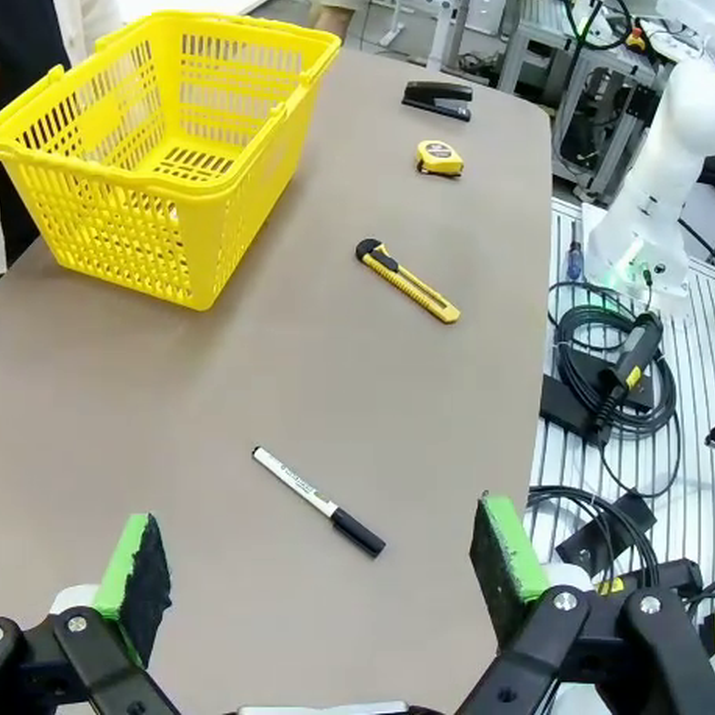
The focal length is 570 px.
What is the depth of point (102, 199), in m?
0.450
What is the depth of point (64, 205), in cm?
47.7
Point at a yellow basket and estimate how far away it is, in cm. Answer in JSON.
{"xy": [150, 156], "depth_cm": 71.0}
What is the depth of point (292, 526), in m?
0.447
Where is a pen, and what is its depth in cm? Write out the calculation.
Location: (341, 519)
Endpoints: (253, 452), (379, 550)
Span in pixels = sqrt((379 - 253)**2 + (550 - 452)**2) = 160 px
Actual span ~ 13.5 cm
Distance = focal length * actual span / span in pixels = 570 * 13.5 / 160 = 48.1 cm
